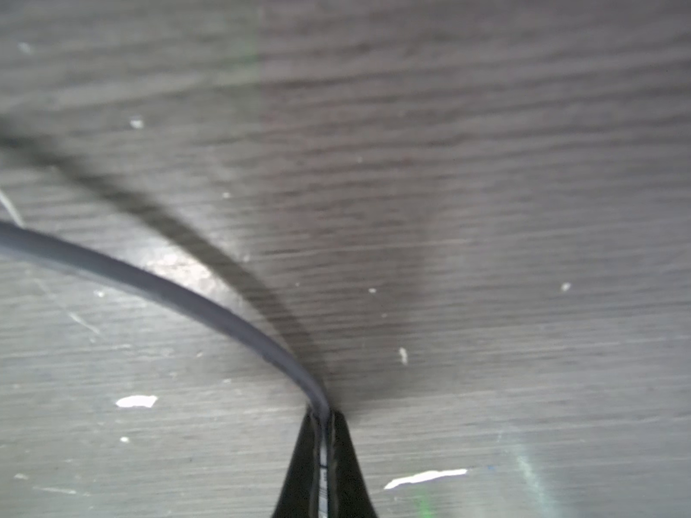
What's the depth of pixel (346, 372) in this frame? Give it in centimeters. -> About 8.4cm
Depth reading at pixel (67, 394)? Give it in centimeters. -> About 7.9cm
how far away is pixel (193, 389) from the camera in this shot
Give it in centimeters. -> About 8.2cm
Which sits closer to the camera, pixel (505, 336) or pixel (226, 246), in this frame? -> Pixel (226, 246)
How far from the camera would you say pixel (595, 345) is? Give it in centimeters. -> About 8.6cm
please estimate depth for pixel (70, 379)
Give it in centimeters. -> About 7.6cm
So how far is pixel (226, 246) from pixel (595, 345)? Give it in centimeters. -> About 10.2cm
